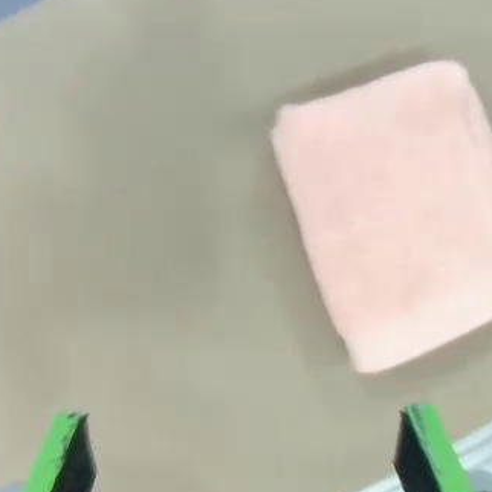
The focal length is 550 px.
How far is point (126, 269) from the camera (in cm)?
51.2
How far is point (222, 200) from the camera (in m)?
0.518
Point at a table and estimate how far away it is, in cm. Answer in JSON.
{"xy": [64, 242], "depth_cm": 51.0}
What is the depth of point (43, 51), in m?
0.514
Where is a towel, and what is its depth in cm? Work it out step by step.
Pixel: (408, 211)
Opposite edges: (357, 86), (460, 336)
Size in the image = √((460 − 357)² + (336 − 86)²) = 270 px
Actual size ≈ 23.8 cm
Distance from the camera = focal length × actual size / size in the image = 550 × 23.8 / 270 = 48.5 cm
